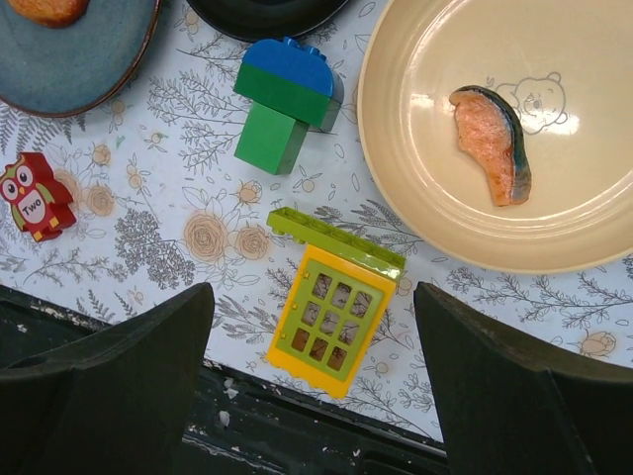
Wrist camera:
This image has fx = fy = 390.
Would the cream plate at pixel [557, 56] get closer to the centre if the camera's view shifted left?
no
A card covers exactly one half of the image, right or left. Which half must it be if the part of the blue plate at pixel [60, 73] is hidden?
left
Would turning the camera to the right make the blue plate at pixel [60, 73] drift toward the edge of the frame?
yes
